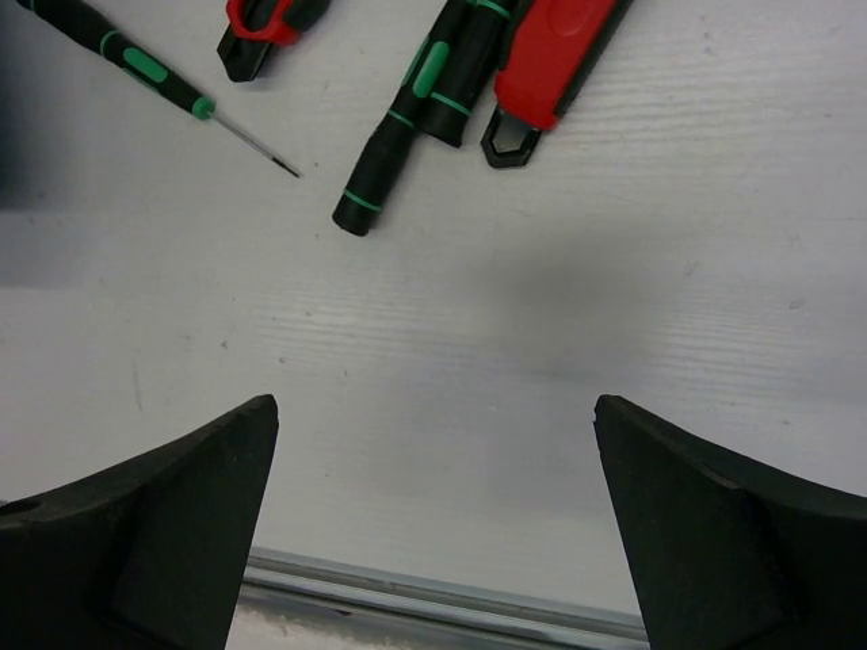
**Question:** With 370 millimetres more along my pointing direction, would I still be short of the black-and-green screwdriver at [140, 61]? Yes or no?
**Answer:** No

**Question:** How far left or right of the fingertips is the black-and-green screwdriver at [140, 61]? Use mm. Use signs: + is right.
**Answer:** -123

